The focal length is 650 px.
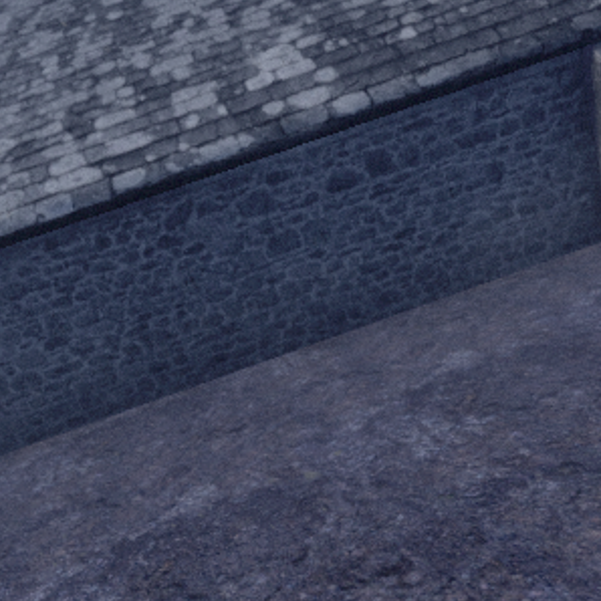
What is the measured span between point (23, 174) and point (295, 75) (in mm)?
3933

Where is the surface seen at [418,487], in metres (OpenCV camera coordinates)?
(0.98, 1.57, 5.30)

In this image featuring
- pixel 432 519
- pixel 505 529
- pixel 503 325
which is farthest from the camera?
pixel 503 325

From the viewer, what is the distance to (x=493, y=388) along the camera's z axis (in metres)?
6.51

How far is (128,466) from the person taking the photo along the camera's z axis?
7387 millimetres

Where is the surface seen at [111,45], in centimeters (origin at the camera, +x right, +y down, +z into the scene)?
(-283, -378, 990)

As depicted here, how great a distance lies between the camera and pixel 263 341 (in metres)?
9.30

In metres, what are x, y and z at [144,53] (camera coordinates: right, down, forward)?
(-2.31, -3.59, 9.72)

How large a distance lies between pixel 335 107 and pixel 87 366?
489 centimetres

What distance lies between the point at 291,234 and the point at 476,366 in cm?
325

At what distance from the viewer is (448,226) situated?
933 cm

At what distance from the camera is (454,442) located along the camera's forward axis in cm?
577

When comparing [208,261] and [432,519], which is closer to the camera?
[432,519]

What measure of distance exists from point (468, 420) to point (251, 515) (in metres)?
2.22

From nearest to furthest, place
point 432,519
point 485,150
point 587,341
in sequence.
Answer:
point 432,519
point 587,341
point 485,150

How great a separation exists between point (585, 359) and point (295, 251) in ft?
13.5

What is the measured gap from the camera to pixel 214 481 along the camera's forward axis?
6442 mm

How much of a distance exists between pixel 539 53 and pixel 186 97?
15.6 ft

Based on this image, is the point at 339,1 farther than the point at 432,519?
Yes

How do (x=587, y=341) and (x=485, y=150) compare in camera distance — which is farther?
(x=485, y=150)

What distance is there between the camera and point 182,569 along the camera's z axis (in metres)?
5.19

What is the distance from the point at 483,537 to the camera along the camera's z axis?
177 inches

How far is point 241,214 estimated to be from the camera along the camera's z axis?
8848 millimetres
